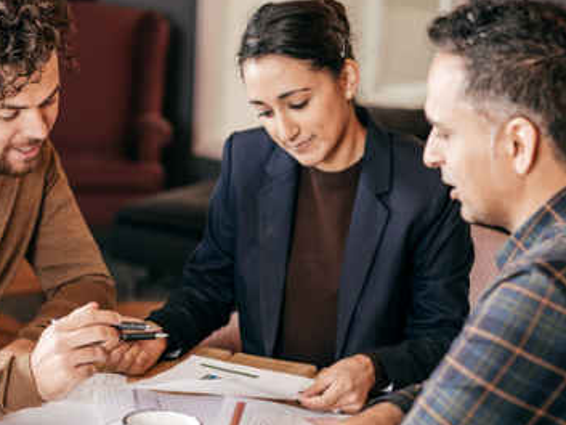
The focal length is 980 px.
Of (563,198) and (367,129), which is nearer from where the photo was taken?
(563,198)

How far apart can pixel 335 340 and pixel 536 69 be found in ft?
3.00

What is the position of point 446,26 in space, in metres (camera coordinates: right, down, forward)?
(0.22, -0.25, 1.31)

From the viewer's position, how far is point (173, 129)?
548 cm

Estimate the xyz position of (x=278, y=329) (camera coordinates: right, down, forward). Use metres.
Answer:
(-0.01, 0.24, 2.03)

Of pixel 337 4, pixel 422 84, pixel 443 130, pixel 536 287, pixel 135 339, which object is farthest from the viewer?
pixel 422 84

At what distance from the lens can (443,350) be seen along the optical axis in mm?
1818

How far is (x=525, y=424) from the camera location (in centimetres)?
108

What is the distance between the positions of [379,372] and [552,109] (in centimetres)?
63

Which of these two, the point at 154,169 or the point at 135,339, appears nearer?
the point at 135,339

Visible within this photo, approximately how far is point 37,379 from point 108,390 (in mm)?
195

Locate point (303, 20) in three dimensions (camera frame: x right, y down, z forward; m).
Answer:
(0.04, -0.36, 1.86)

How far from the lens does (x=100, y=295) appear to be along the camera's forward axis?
6.26ft

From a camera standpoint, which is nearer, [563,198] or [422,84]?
[563,198]

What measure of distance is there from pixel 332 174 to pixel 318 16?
0.33m

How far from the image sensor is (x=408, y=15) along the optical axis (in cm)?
494

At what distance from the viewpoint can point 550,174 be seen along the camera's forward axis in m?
1.25

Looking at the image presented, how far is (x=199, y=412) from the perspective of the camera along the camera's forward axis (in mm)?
1480

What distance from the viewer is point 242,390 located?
5.18 feet

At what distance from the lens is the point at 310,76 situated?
1.86 meters

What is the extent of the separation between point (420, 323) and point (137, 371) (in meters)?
0.58

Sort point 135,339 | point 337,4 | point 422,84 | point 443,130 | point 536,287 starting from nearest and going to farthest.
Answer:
point 536,287, point 443,130, point 135,339, point 337,4, point 422,84

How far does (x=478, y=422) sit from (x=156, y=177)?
4027 mm
